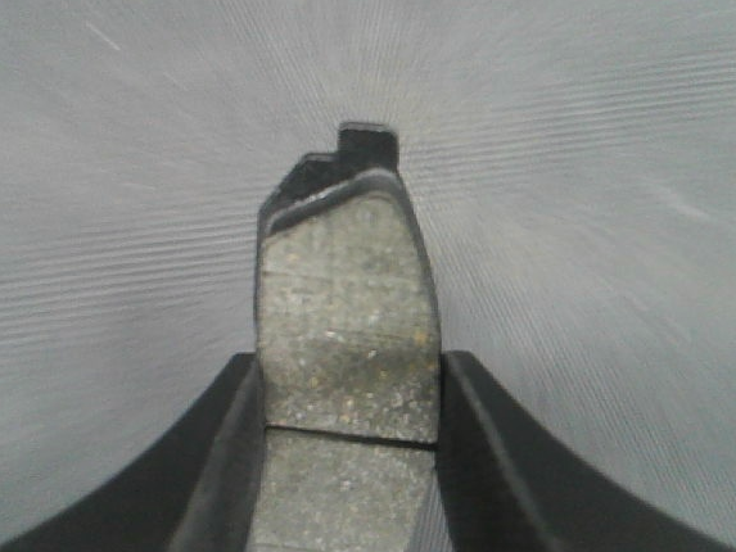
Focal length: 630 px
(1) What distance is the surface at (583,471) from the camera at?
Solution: 3.3 in
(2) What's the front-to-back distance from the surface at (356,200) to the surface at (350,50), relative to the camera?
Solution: 3.0 in
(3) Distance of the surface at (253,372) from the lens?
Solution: 4.4 in
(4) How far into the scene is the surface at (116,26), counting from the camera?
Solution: 7.1 in
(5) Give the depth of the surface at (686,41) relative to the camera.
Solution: 7.9 in
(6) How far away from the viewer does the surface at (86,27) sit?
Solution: 7.1 in
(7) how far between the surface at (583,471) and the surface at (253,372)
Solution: 2.2 in
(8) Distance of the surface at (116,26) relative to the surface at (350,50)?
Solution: 2.7 in
